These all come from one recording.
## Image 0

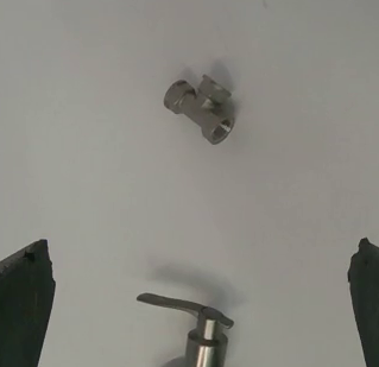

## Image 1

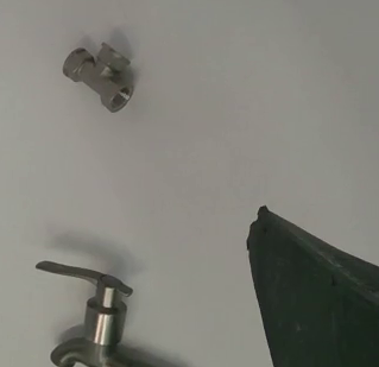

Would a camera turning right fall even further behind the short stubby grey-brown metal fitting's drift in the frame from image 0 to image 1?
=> yes
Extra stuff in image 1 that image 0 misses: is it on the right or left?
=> right
